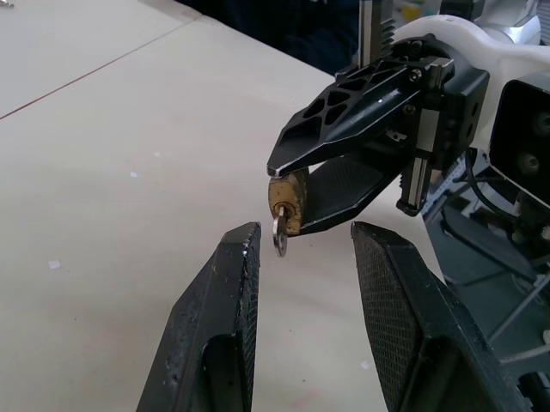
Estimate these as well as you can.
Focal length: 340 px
Q: which of the point at column 72, row 321 and the point at column 21, row 120 does the camera see from farther away
A: The point at column 21, row 120
Q: i need the depth for the point at column 221, row 281
I need it in centimeters.
A: 6.9 cm
Q: distance from camera to the point at column 72, row 267 in centimeters?
A: 18.0 cm
Q: Between the point at column 437, row 149 and the point at column 282, row 193, which is nearer the lens?
A: The point at column 282, row 193
Q: Tell me the distance between the camera and the brass padlock near column 287, row 202. I need it in centimeters.
A: 11.2 cm
Q: Depth of the point at column 386, row 151 from the viewer in centimeters?
A: 15.3 cm
